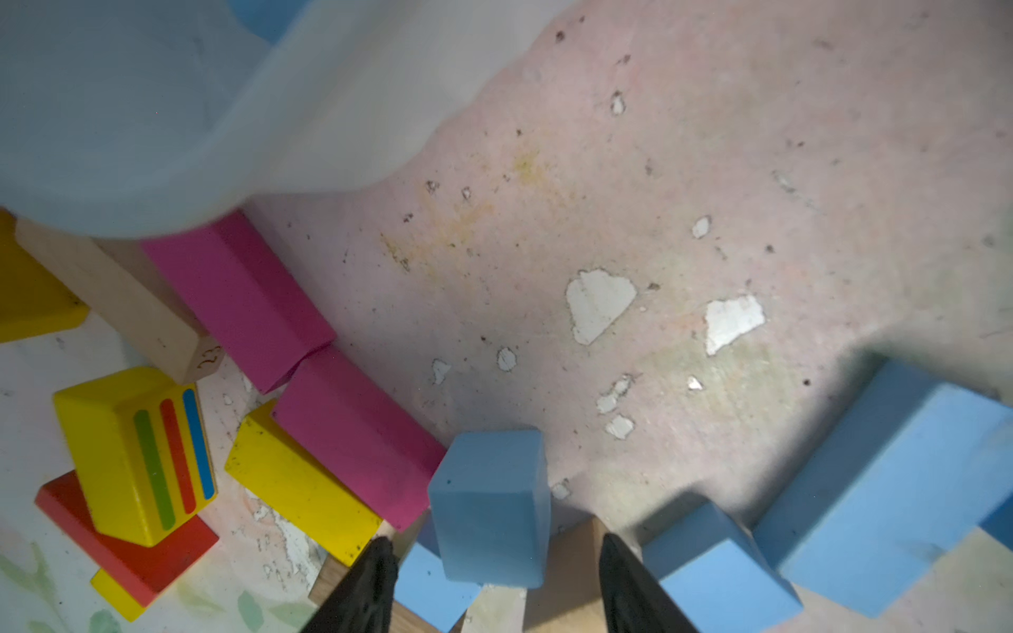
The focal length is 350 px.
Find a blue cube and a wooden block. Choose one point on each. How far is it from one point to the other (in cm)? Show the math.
Blue cube: pixel (490, 502), depth ~ 9.5 cm
Wooden block: pixel (219, 265), depth ~ 10.7 cm
Offset in the image plane ~ 10.3 cm
Depth offset = 10.7 - 9.5 = 1.2 cm
Distance = sqrt(offset in the image plane**2 + depth offset**2) = sqrt(10.3**2 + 1.2**2) = 10.4 cm
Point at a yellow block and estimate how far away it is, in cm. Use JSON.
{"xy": [269, 464], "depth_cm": 12.6}
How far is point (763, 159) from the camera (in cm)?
8.0
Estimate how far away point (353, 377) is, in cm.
11.8
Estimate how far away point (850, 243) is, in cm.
8.2
